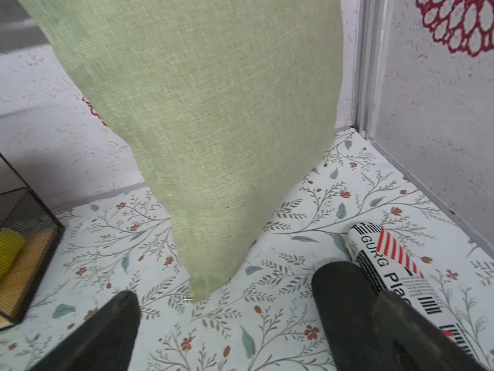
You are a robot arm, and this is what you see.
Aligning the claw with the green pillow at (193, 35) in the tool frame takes 5 cm to the left and 8 cm up.
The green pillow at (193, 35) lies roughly 19 cm from the fingertips.
